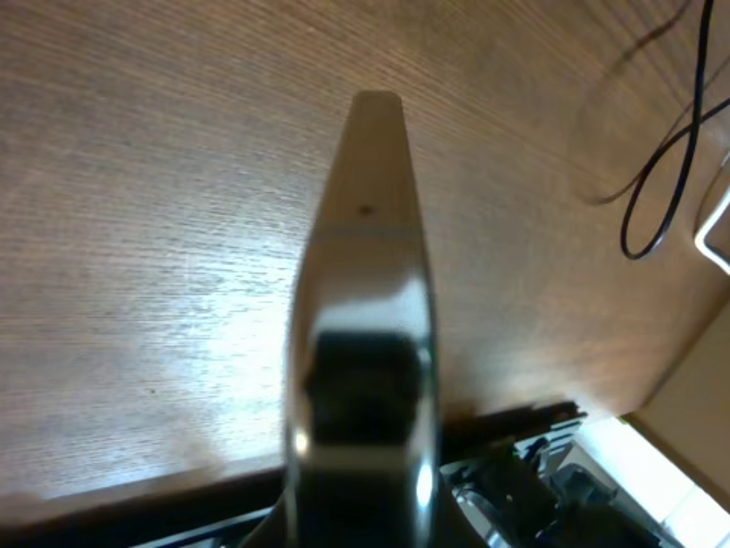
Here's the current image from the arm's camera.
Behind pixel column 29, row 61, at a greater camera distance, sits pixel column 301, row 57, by four centimetres.
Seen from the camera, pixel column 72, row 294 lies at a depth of eighteen centimetres.
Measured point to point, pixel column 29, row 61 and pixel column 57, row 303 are eight centimetres apart.
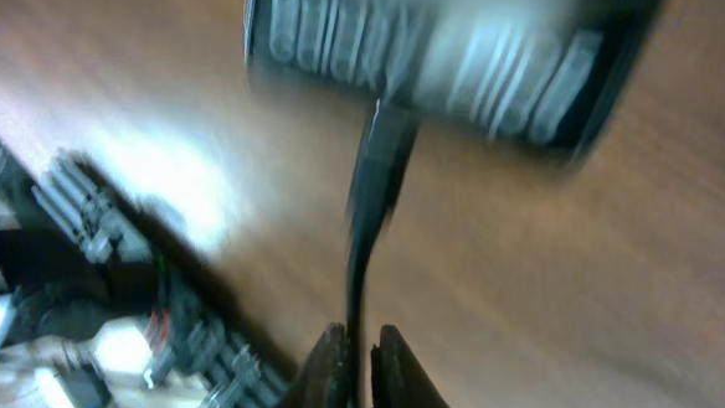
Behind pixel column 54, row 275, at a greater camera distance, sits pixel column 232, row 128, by thirteen centimetres.
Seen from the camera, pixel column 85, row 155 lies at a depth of forty-seven centimetres.
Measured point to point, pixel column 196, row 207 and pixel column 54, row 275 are fifteen centimetres apart.
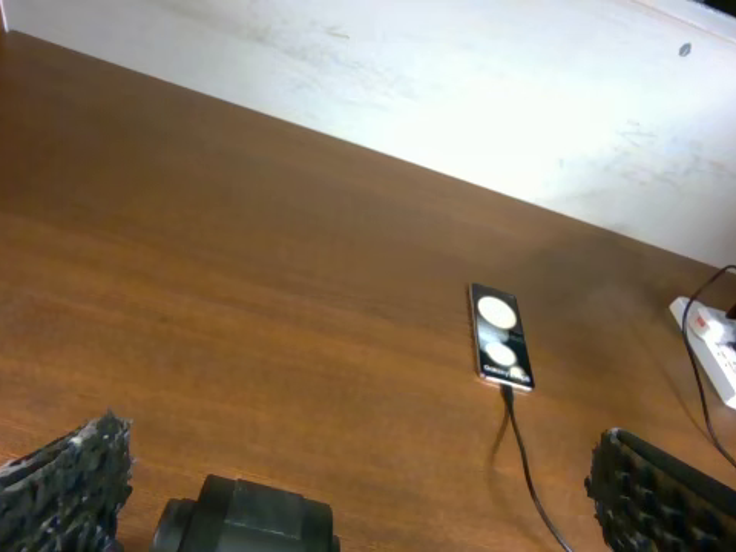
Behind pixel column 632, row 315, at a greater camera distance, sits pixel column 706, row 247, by twenty-two centimetres.
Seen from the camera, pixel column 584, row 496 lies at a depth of fifty centimetres.
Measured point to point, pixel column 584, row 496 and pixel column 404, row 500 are twenty centimetres apart.
